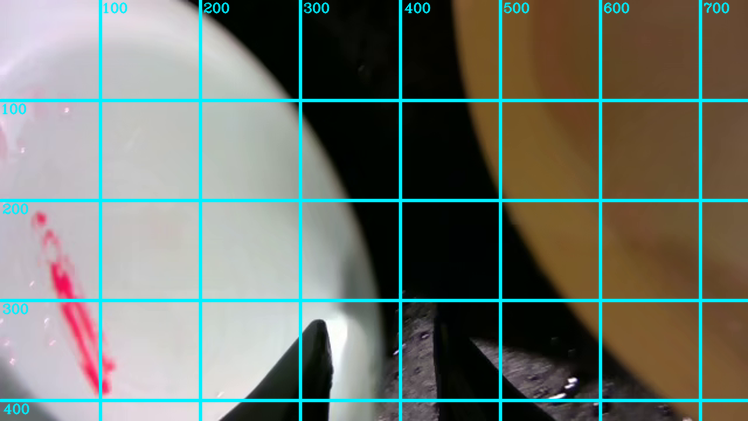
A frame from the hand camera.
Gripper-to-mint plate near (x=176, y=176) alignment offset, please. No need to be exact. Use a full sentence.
To line the gripper up with the mint plate near (x=176, y=176), it should move 6 cm to the left and 3 cm up.
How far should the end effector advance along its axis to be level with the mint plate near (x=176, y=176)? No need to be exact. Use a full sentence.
The remaining forward travel before the fingers are even with the mint plate near (x=176, y=176) is 3 cm.
